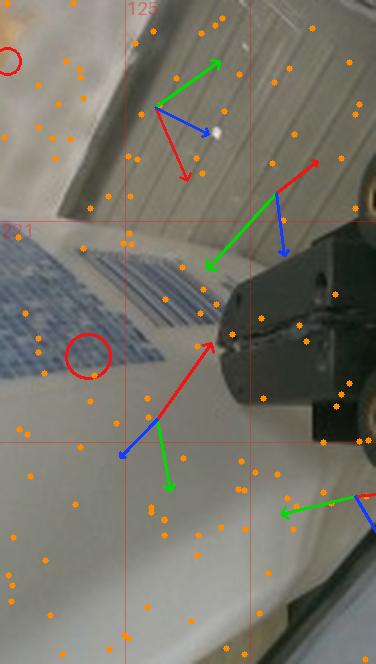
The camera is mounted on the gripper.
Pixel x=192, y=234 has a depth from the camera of 20 cm.
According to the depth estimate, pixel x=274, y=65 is 18 cm from the camera.
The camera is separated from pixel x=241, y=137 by 19 cm.
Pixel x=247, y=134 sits 19 cm from the camera.
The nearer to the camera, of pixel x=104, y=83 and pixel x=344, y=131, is pixel x=344, y=131.
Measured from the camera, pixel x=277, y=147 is 18 cm away.
